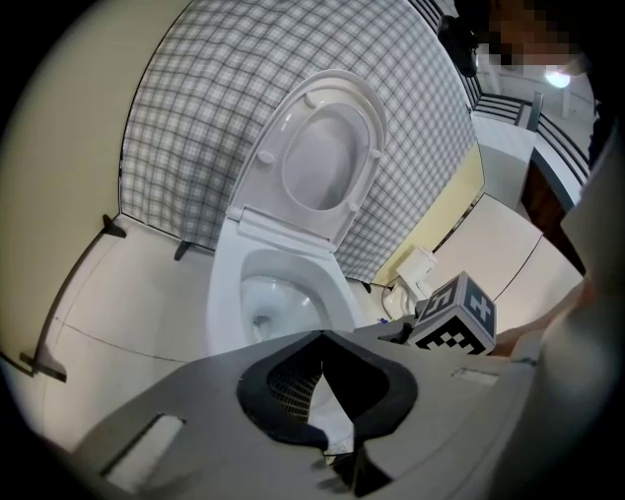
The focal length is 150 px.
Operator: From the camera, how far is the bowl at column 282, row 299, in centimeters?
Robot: 46.8
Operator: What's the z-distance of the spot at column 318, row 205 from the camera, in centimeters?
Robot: 48.7
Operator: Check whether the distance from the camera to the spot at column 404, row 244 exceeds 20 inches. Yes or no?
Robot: yes
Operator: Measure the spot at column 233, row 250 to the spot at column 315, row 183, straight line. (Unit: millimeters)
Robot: 315
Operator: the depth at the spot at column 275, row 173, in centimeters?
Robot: 34.0
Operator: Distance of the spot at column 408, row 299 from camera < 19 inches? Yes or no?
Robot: no
